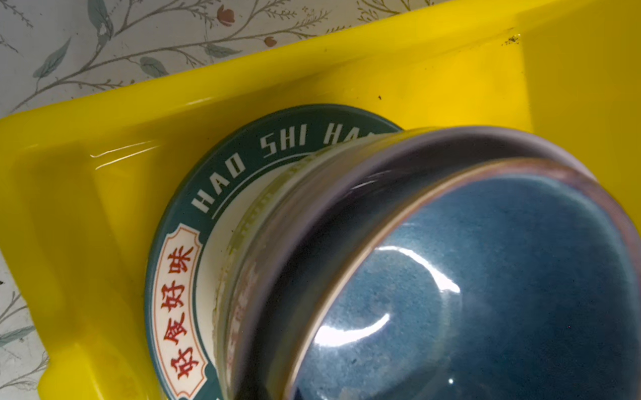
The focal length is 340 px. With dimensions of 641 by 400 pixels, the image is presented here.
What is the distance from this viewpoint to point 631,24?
9.70 inches

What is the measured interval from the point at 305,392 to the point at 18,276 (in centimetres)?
11.1

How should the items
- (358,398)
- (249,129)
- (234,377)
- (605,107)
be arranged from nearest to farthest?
(234,377) < (358,398) < (249,129) < (605,107)

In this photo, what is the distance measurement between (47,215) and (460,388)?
17.5 cm

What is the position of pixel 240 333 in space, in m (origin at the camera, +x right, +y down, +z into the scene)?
(-0.024, 0.037, 0.097)

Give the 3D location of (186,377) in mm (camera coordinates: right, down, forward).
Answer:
(-72, 88, 169)

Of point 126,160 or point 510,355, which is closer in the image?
point 510,355

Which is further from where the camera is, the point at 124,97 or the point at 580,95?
the point at 580,95

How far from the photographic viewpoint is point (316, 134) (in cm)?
19.5

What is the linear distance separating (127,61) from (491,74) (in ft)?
0.880

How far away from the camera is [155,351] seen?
15.7cm

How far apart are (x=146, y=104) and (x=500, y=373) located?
6.70 inches

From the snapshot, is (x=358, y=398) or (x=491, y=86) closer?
(x=358, y=398)

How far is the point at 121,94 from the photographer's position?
0.106 meters

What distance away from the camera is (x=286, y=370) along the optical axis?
0.251ft

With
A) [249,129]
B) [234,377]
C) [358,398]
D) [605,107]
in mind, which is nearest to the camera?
[234,377]

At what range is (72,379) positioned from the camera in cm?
10.5

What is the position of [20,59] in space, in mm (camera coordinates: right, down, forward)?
(-163, -72, 163)

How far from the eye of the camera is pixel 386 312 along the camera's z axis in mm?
150

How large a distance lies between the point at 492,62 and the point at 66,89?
0.304 meters

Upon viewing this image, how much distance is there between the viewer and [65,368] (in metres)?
0.104

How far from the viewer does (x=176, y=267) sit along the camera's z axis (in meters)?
0.166

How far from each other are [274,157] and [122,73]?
4.01 inches
